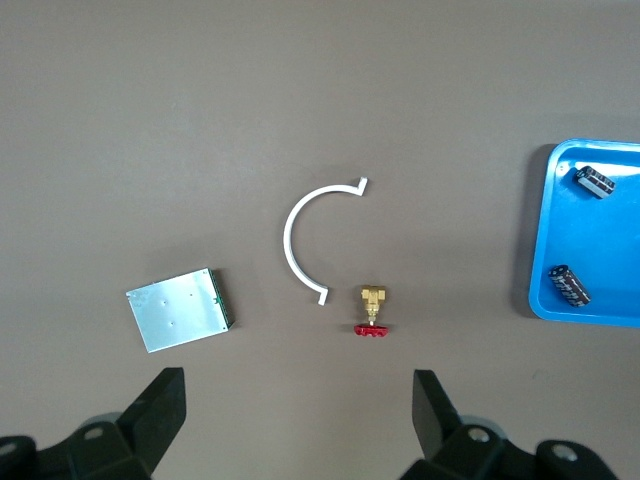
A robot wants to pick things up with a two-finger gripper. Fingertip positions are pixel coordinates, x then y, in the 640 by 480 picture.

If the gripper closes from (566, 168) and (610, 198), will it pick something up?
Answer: Yes

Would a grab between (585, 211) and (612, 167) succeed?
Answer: Yes

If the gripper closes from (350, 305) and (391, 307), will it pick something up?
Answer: Yes

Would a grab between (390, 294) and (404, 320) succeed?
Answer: No

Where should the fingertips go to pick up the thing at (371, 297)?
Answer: [[357, 307], [383, 309]]

